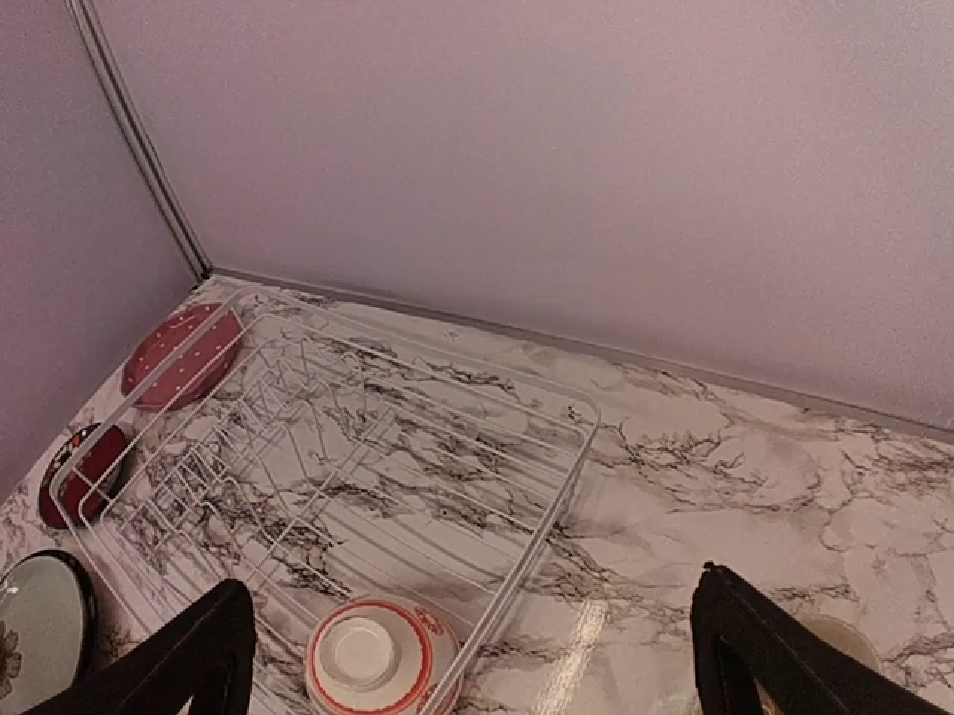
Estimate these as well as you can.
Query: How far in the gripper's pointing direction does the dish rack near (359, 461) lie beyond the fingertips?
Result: 12.8 inches.
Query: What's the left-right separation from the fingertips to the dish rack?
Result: 3.9 inches to the left.
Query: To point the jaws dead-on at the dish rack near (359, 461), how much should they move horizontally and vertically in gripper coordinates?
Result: 3.9 inches to the left / 8.4 inches down.
